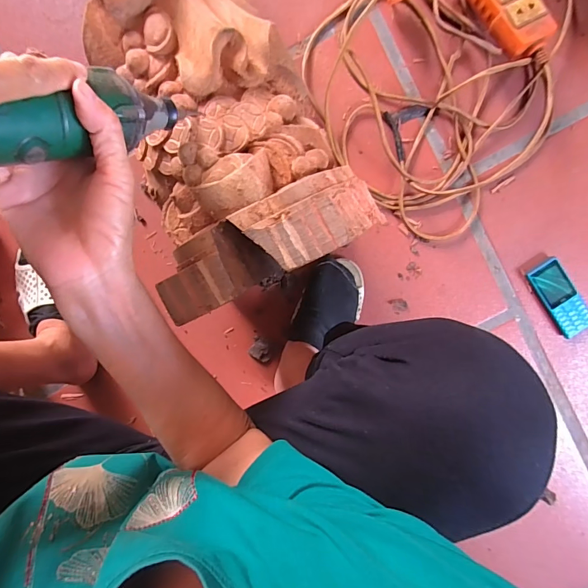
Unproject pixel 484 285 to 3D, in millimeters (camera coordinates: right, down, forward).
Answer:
(299, -14, 652)

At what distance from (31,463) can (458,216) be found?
63.7cm

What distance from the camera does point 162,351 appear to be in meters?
0.29

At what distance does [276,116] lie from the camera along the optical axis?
0.35m

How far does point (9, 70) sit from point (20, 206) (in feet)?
0.30

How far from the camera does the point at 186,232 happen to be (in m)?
0.38

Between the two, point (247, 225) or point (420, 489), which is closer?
point (420, 489)

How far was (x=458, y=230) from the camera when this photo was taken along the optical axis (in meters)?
0.63

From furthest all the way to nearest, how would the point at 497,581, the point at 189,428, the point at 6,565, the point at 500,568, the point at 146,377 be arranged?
the point at 500,568 → the point at 189,428 → the point at 146,377 → the point at 6,565 → the point at 497,581

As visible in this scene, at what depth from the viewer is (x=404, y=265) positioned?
0.64 metres

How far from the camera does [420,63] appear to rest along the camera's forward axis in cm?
59.6

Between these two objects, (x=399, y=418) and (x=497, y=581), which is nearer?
(x=497, y=581)

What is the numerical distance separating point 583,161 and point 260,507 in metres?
0.69

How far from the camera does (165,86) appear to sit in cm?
34.5

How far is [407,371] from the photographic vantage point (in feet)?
0.75

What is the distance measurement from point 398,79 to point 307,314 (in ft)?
1.23

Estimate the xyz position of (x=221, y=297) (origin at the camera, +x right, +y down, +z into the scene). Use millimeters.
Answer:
(-65, 3, 335)

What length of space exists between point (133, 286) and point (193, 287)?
0.08m

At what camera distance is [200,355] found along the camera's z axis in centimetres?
64.1

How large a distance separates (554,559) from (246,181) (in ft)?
2.81

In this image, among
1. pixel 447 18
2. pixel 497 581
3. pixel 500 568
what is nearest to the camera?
pixel 497 581

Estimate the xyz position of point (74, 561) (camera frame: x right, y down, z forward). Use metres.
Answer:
(-0.137, 0.166, 0.233)

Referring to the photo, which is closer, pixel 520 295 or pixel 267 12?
pixel 267 12
